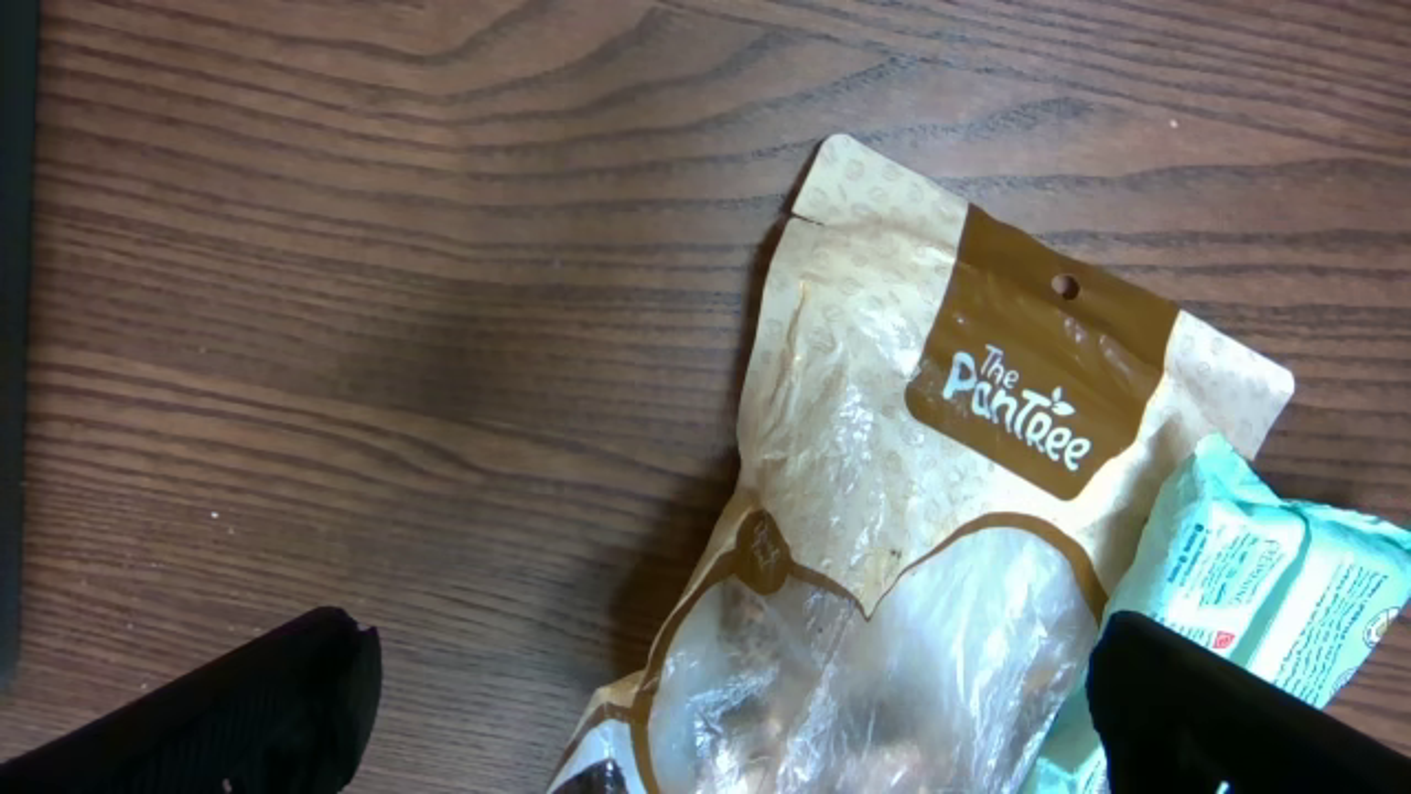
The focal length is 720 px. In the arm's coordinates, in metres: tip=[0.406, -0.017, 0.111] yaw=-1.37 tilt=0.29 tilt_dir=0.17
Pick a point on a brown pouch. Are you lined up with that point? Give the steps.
Brown pouch: at (986, 393)
Spot straight below the gripper: (699, 447)
Gap right in the image ~ 0.072 m
Gap up in the image ~ 0.021 m
Image right, in the arm's axes = (cos(yaw), sin(yaw)) = (cos(-1.37), sin(-1.37)) = (0.199, -0.980)
Image up, in the arm's axes = (-sin(yaw), cos(yaw)) = (0.980, 0.199)
Move = gap right * image right + gap up * image up = 0.072 * (0.199, -0.980) + 0.021 * (0.980, 0.199) = (0.035, -0.066) m
Goal = tip + move = (0.406, -0.017) + (0.035, -0.066) = (0.441, -0.083) m
Distance to move = sqrt(0.035**2 + (-0.066)**2) = 0.075 m
Lined up (within 0.02 m)? 0.075 >= 0.02, so no
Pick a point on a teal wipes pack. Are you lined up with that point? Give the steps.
Teal wipes pack: at (1266, 574)
Spot straight below the gripper: (699, 447)
Gap right in the image ~ 0.143 m
Gap up in the image ~ -0.022 m
Image right, in the arm's axes = (cos(yaw), sin(yaw)) = (cos(-1.37), sin(-1.37)) = (0.199, -0.980)
Image up, in the arm's axes = (-sin(yaw), cos(yaw)) = (0.980, 0.199)
Move = gap right * image right + gap up * image up = 0.143 * (0.199, -0.980) + (-0.022) * (0.980, 0.199) = (0.007, -0.145) m
Goal = tip + move = (0.406, -0.017) + (0.007, -0.145) = (0.413, -0.162) m
Distance to move = sqrt(0.007**2 + (-0.145)**2) = 0.145 m
Lined up (within 0.02 m)? 0.145 >= 0.02, so no
